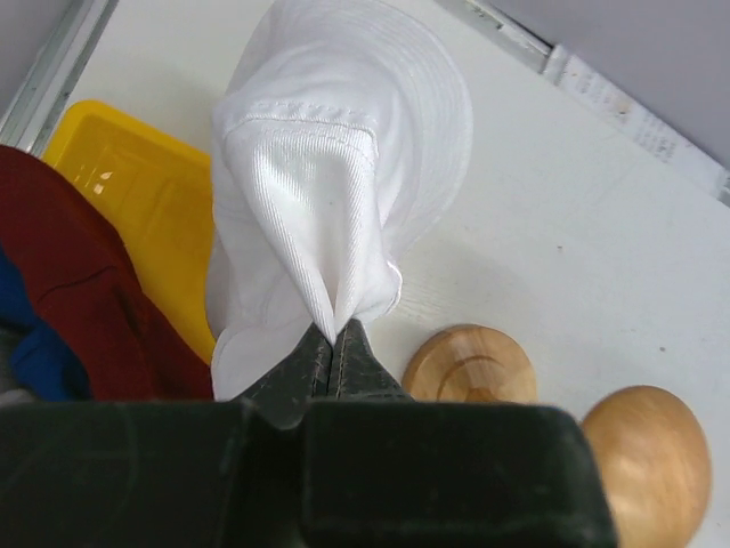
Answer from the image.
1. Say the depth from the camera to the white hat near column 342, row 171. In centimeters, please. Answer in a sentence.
Looking through the camera, the white hat near column 342, row 171 is about 12.9 cm away.
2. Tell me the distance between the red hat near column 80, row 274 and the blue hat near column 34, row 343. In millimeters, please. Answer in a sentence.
As the crow flies, the red hat near column 80, row 274 to the blue hat near column 34, row 343 is 54 mm.
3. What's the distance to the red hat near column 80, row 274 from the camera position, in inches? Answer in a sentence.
The red hat near column 80, row 274 lies at roughly 8.7 in from the camera.
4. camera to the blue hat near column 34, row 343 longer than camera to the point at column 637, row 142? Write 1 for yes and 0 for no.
0
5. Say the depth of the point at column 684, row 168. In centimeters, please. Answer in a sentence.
The point at column 684, row 168 appears at a camera distance of 58.9 cm.
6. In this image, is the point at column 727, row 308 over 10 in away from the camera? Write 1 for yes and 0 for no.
1
